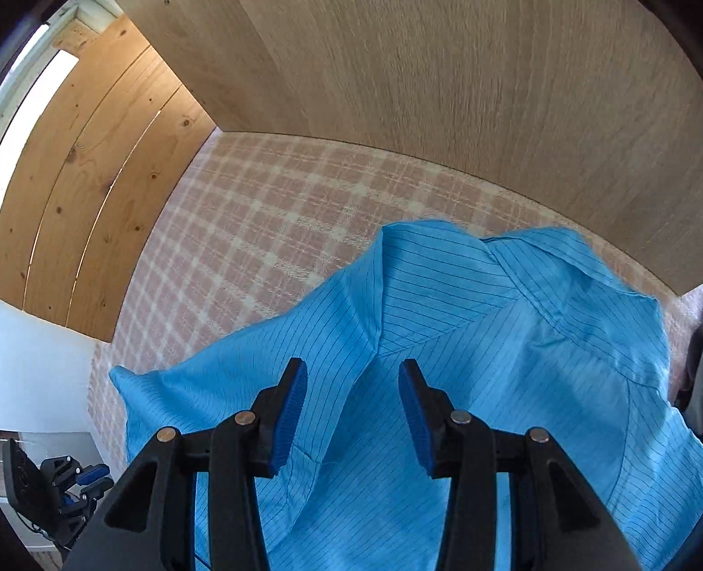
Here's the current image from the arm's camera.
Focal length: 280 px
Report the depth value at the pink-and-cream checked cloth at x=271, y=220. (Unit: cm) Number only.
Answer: 24.4
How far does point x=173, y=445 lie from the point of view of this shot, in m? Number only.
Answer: 0.060
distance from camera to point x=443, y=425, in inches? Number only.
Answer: 3.0
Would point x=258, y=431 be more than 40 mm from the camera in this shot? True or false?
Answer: true
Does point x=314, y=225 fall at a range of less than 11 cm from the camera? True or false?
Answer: false
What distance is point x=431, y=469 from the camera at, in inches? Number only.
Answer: 2.6
